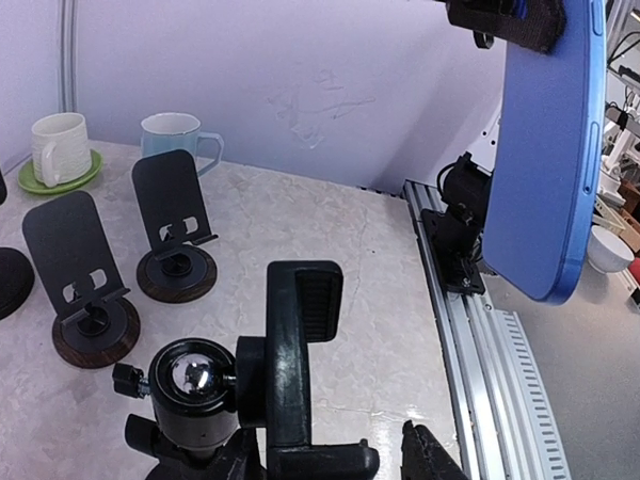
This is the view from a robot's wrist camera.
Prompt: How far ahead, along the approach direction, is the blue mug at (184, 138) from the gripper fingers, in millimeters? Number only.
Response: 407

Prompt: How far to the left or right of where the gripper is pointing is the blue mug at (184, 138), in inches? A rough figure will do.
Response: 7 left

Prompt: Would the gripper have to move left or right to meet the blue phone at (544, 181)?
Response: right

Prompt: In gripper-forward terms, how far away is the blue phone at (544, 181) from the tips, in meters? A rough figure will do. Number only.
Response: 0.04

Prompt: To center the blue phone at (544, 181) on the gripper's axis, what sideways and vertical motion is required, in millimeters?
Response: 65 right, 64 up

